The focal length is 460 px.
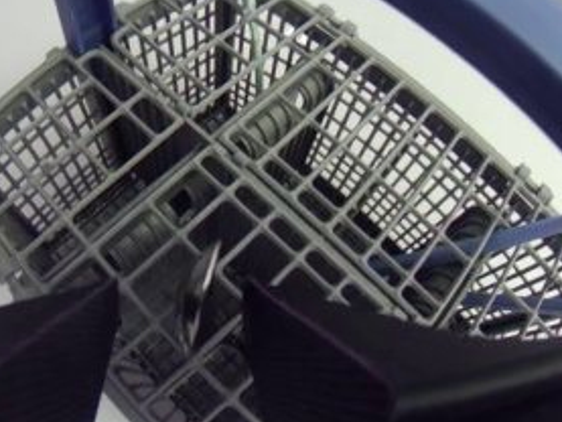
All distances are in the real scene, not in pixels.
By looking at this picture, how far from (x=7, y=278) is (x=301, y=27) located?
147mm

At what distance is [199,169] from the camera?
0.17 metres

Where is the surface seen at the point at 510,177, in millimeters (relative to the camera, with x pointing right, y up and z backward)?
(89, 11, -162)

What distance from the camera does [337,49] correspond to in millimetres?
168

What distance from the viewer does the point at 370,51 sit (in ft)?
0.55

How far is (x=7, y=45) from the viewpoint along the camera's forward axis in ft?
0.93

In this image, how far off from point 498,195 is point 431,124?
42mm

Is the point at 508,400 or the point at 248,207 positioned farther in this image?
the point at 248,207

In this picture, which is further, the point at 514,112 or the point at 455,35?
the point at 514,112

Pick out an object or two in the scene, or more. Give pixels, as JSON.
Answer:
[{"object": "thin dark utensil", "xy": [195, 305]}]

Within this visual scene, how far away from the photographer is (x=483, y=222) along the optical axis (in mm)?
177

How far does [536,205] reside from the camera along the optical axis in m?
0.16

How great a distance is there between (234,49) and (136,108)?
0.05 meters

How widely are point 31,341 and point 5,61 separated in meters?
0.30

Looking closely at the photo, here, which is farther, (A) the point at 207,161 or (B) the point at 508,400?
(A) the point at 207,161

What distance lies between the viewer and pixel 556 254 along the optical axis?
0.542 ft

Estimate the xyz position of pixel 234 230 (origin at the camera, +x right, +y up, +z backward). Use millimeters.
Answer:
(-17, -7, -173)

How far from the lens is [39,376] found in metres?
0.07
